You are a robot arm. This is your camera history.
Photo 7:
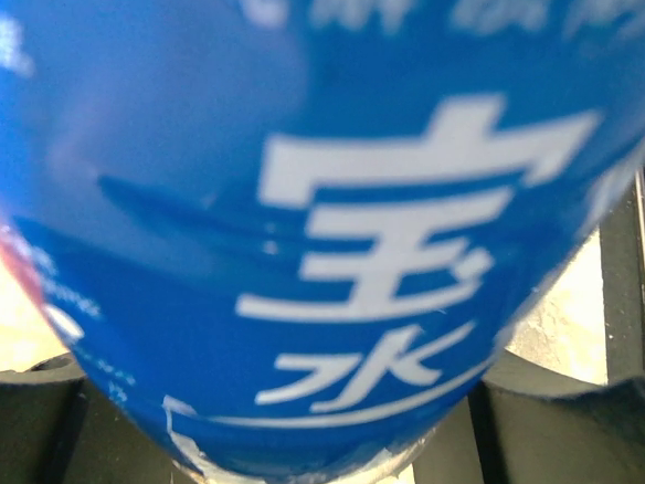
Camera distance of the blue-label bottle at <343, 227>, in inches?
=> ~1.7 in
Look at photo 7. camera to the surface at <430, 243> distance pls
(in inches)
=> ~1.8 in
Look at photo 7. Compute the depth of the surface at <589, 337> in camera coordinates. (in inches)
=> ~9.6 in
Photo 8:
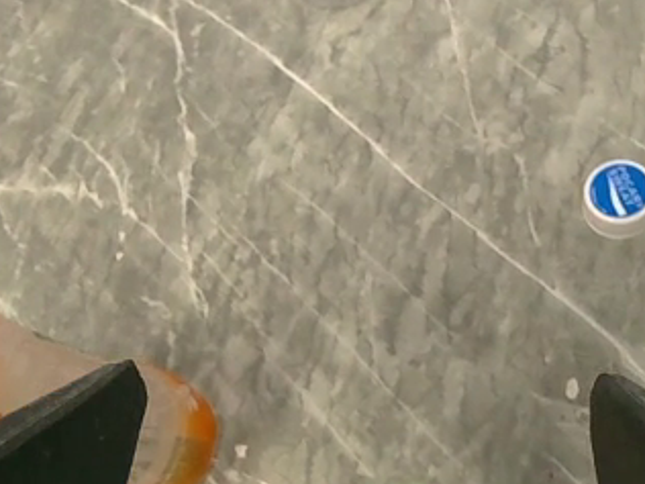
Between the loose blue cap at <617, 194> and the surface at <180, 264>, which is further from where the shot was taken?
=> the surface at <180, 264>
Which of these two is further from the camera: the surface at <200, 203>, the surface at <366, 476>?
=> the surface at <200, 203>
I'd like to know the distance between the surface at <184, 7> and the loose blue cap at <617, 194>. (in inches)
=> ~10.4 in
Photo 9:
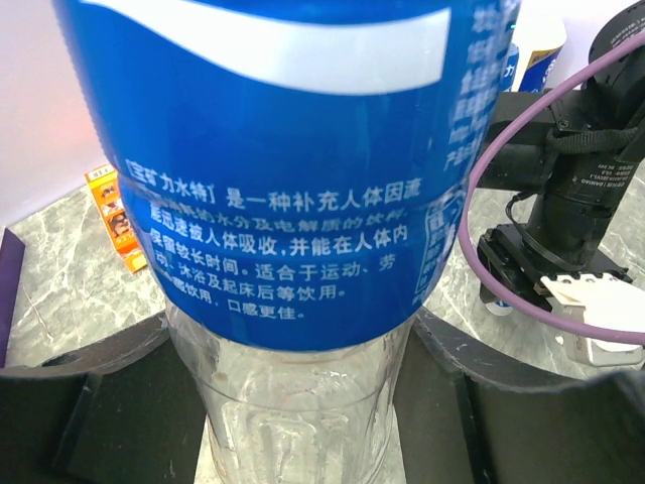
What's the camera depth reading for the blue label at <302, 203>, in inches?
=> ~2.0 in
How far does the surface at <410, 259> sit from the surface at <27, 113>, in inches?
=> ~25.1 in
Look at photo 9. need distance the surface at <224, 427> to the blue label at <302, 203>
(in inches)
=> ~3.1 in
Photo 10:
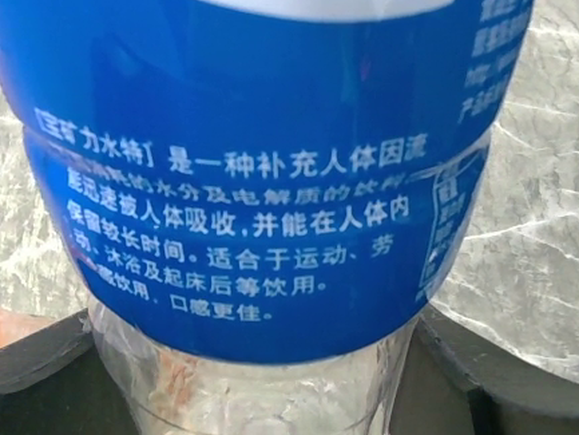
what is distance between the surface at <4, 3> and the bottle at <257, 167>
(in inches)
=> ~1.1 in
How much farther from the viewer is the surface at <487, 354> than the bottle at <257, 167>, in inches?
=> ~1.6 in
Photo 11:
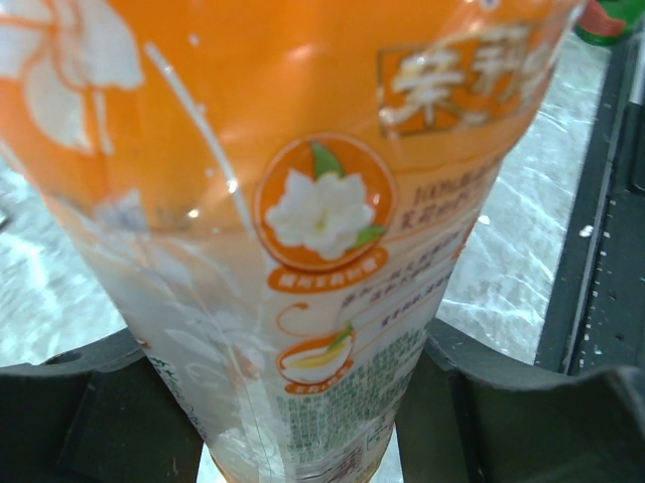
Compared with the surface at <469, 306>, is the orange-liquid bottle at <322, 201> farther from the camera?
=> no
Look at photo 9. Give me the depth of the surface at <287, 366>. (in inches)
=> ~3.2 in
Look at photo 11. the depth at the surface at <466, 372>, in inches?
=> ~2.9 in
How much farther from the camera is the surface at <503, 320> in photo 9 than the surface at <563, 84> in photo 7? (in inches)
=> 15.7 in
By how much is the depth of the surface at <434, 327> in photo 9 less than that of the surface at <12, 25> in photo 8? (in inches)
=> 15.5 in
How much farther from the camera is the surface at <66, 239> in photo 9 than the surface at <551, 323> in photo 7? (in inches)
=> 11.6 in
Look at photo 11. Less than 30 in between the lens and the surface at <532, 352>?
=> yes
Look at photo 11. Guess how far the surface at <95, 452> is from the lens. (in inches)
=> ~2.7 in
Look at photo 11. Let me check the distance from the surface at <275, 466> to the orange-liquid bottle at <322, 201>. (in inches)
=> ~2.9 in
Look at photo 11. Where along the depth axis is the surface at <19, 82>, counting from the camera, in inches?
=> ~1.8 in
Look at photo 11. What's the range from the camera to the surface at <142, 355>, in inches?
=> ~3.3 in
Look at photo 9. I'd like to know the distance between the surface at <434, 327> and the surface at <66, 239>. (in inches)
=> ~23.0 in
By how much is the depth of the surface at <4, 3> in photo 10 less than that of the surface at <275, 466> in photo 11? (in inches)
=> 1.8 in
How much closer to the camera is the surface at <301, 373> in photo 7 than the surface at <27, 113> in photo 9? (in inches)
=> 18.4 in
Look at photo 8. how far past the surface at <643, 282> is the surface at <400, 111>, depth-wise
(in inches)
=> ~2.7 in
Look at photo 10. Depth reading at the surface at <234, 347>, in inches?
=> ~2.3 in
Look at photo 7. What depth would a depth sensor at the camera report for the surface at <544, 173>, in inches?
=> ~1.7 in
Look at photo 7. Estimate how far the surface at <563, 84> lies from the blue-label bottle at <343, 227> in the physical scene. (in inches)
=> ~0.9 in
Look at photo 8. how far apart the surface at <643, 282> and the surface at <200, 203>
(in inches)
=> ~8.3 in
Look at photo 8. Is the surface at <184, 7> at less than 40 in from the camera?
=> yes
